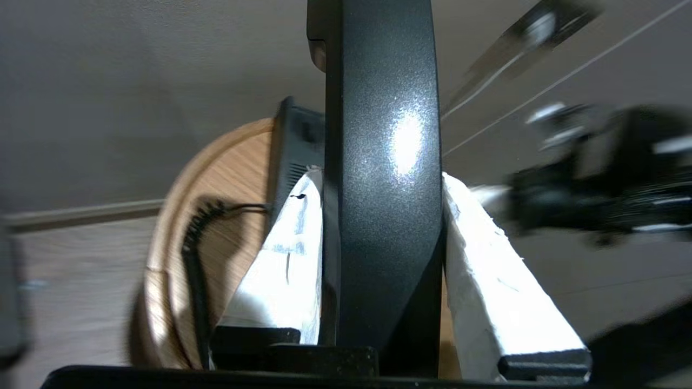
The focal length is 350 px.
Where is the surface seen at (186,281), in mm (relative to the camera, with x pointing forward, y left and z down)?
(339, 153, 79)

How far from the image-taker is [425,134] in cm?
9.8

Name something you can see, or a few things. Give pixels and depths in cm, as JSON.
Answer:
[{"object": "black phone handset", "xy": [378, 162], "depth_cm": 9.5}]

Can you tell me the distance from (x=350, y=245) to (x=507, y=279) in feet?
0.12

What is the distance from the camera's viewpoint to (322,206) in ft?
0.32

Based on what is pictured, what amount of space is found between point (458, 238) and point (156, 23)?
1.272ft

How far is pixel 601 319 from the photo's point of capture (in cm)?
81.5

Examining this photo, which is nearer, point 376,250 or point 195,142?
point 376,250

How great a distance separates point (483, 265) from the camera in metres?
0.07

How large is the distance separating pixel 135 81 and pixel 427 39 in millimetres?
420

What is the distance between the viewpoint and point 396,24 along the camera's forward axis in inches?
3.99

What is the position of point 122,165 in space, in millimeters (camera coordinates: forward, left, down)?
(579, 366, -55)

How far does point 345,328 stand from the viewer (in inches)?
3.45

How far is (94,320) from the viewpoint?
2.561ft

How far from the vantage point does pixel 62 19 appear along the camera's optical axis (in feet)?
1.03

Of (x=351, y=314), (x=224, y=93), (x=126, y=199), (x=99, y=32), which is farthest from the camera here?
(x=126, y=199)

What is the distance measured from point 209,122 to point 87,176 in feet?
0.75

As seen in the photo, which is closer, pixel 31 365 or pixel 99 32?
pixel 99 32
